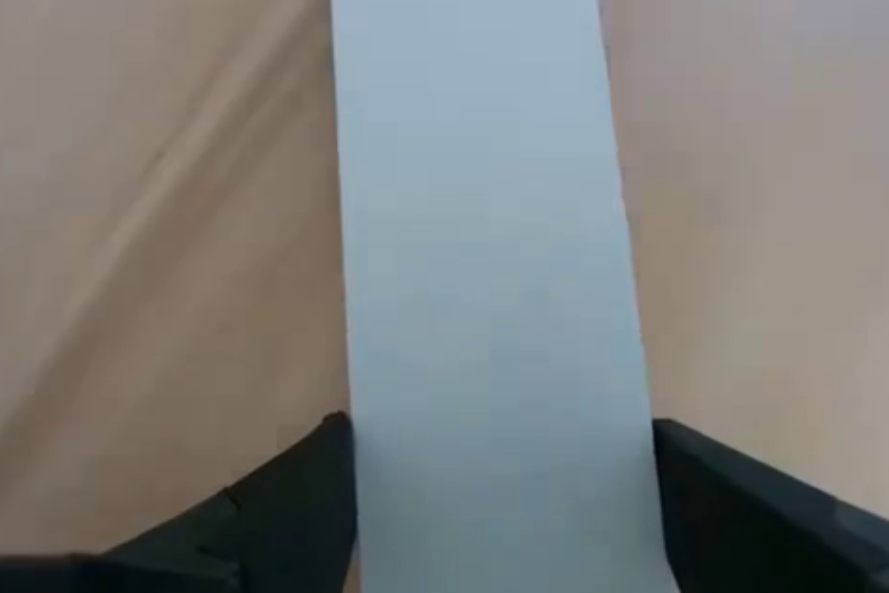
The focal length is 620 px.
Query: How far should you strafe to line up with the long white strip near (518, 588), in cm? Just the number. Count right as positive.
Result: +0.4
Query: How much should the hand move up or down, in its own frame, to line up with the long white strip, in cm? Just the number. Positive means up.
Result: -1.9
